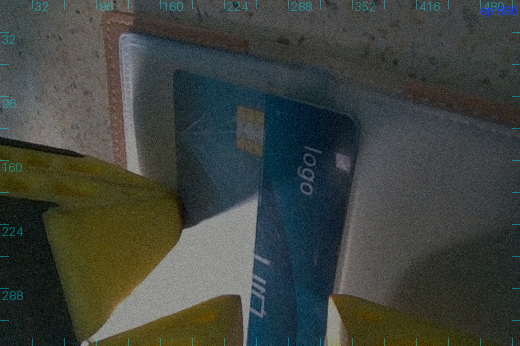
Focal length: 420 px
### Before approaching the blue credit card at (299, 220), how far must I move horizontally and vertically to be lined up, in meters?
right: 0.004 metres, up: 0.011 metres

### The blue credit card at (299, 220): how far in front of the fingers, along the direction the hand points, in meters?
about 0.020 metres

